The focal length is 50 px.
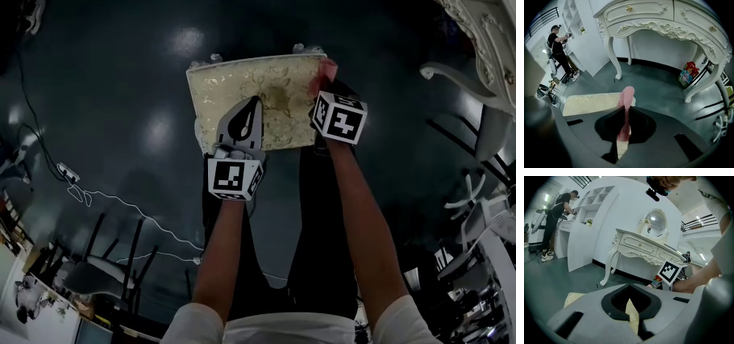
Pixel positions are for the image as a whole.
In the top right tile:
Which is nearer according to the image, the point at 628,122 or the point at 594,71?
the point at 628,122

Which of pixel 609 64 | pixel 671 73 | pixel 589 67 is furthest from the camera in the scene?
pixel 609 64

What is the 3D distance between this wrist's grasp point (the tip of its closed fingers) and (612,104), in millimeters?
36

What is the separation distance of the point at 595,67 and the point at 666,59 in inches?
49.23

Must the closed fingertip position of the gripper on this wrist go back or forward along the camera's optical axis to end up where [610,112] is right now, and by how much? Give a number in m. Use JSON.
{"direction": "back", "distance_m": 0.035}

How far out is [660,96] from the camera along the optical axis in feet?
1.667

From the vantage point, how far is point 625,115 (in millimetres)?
97

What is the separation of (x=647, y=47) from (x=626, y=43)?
295 mm

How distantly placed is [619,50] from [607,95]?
948 millimetres

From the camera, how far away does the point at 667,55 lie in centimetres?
52.9

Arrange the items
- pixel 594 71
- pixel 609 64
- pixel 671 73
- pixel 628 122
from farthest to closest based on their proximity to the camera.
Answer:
pixel 609 64 > pixel 594 71 > pixel 671 73 > pixel 628 122

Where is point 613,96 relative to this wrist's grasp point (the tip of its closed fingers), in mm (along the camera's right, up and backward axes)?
(-35, 13, -27)

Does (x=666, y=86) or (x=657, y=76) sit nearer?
(x=666, y=86)

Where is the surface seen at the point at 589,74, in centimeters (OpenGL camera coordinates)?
(-87.5, 16.2, -96.5)

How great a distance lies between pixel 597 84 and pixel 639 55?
852 mm

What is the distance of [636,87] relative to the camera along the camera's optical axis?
628mm

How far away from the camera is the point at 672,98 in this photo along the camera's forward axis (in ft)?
1.518

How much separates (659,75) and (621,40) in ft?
2.658

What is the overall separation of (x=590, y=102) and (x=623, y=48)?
36.27 inches

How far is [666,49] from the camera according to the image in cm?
48.3

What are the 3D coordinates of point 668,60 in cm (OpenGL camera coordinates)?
(58.2, 32.0, -57.6)

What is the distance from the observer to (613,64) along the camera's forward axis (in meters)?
1.007

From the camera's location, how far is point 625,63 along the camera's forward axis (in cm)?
95.0

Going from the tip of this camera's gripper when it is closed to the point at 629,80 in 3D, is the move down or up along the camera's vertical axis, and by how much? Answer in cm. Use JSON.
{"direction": "up", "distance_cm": 7.5}

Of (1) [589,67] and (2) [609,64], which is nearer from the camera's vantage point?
(1) [589,67]

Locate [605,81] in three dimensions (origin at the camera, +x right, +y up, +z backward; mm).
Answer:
(-374, 9, -770)

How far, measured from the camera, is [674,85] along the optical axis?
54.1cm
